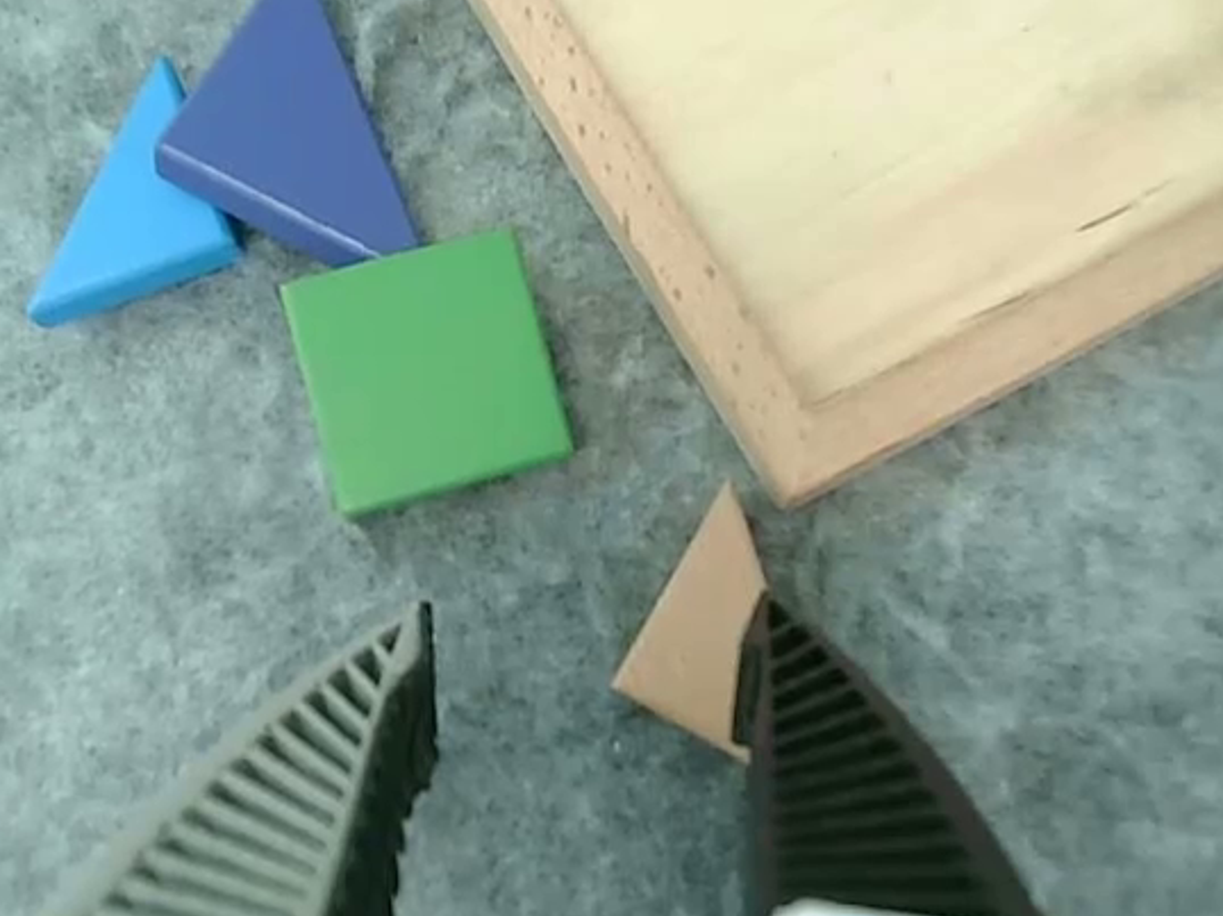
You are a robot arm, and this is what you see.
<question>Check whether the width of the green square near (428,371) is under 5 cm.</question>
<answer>yes</answer>
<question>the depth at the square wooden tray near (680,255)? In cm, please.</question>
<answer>14.3 cm</answer>
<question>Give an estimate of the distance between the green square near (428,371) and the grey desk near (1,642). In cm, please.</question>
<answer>7.1 cm</answer>
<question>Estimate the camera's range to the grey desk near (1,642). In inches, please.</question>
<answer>5.6 in</answer>
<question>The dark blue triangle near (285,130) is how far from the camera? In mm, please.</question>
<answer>145 mm</answer>
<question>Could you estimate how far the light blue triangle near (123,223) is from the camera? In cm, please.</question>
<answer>14.8 cm</answer>
